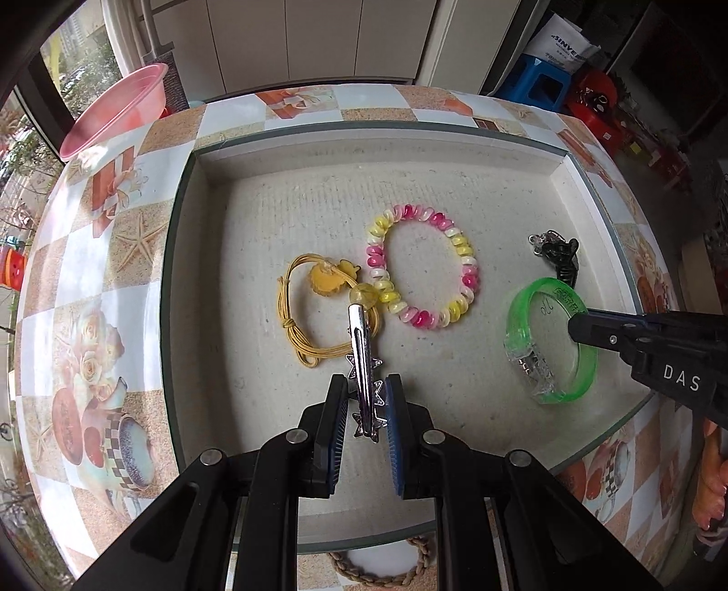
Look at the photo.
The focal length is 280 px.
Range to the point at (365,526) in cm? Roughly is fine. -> approx. 10 cm
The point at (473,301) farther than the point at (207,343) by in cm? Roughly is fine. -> approx. 2 cm
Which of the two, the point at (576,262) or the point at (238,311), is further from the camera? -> the point at (576,262)
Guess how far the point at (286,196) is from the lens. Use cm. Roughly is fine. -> approx. 16 cm
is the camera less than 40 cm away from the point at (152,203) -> yes
